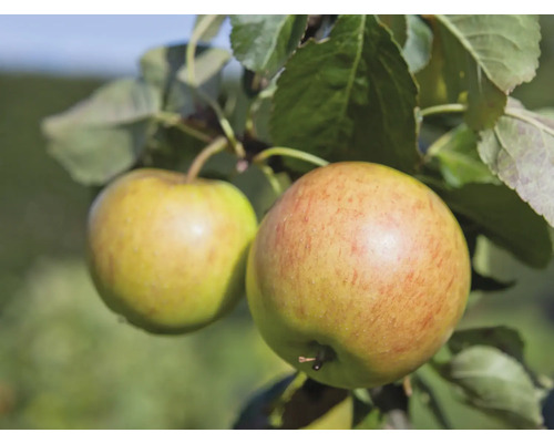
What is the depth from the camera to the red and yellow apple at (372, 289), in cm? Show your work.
Opposite edges: (354, 161), (354, 388)
Actual span across the line of sight ~ 6.9 cm
Apparent span = 388 - 161 = 227 px
Focal length ~ 940 px
Depth = focal length * actual span / apparent span = 940 * 6.9 / 227 = 28.6 cm
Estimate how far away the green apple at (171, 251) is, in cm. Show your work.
Opposite edges: (87, 230), (256, 230)
Actual span across the line of sight ~ 6.0 cm
Apparent span = 256 - 87 = 169 px
Depth = focal length * actual span / apparent span = 940 * 6.0 / 169 = 33.4 cm
